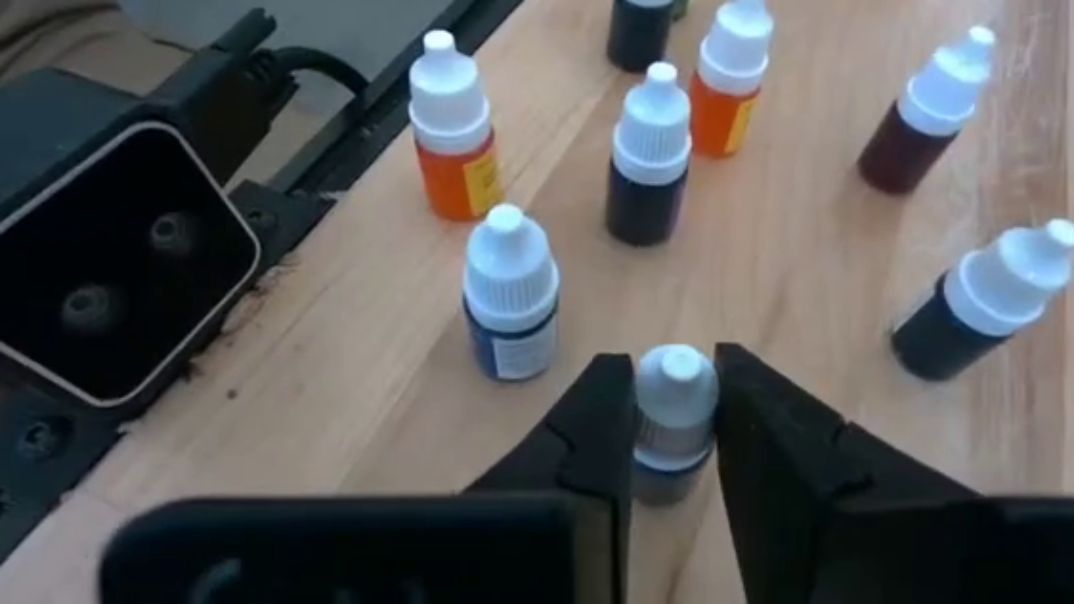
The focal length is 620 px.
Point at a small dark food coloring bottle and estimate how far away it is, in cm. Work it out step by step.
Position in the image: (992, 295)
Endpoints: (964, 258), (1014, 332)
Apparent size = sqrt((1014 - 964)^2 + (332 - 258)^2) = 89 px
Real size ≈ 1.8 cm
Depth = focal length * real size / apparent size = 620 * 1.8 / 89 = 12.5 cm
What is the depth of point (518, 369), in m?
0.13
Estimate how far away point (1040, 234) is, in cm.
11.5
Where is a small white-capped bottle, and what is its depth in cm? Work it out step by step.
Position in the image: (725, 86)
Endpoints: (700, 60), (761, 76)
Apparent size = sqrt((761 - 700)^2 + (76 - 60)^2) = 63 px
Real size ≈ 1.6 cm
Depth = focal length * real size / apparent size = 620 * 1.6 / 63 = 15.7 cm
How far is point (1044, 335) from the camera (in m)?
0.15
